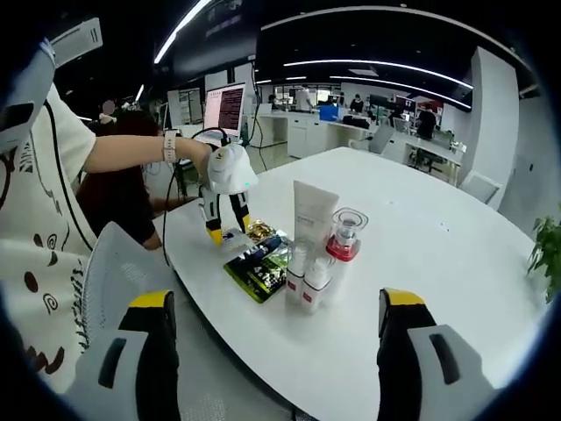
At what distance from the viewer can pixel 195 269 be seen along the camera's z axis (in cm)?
33.3

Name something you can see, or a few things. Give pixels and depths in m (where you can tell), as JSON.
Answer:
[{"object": "pouch", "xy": [257, 267], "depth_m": 0.338}, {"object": "bench", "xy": [456, 263]}, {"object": "clear red-collared jar", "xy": [345, 233]}, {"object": "tall white tube", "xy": [315, 213], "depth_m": 0.219}]

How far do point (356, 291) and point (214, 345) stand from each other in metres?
0.255

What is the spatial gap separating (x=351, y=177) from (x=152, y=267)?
2.383 ft

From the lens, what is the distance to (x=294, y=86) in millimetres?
4519

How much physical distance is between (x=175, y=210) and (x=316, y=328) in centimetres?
49.9

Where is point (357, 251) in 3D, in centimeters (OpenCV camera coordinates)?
(9.7, 5.0, 21.0)

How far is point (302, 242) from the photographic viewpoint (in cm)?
23.0

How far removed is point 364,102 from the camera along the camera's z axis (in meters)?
4.221

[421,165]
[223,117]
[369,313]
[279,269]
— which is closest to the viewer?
[369,313]

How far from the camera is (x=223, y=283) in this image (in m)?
0.310

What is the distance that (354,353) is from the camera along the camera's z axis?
191mm

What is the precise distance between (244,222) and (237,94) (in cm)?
52.5

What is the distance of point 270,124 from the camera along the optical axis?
333.9 centimetres

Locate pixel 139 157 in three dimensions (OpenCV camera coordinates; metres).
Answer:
(-0.240, -0.093, 0.247)

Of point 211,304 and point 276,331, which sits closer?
point 276,331

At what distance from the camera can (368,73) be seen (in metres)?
3.737

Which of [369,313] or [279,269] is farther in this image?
[279,269]
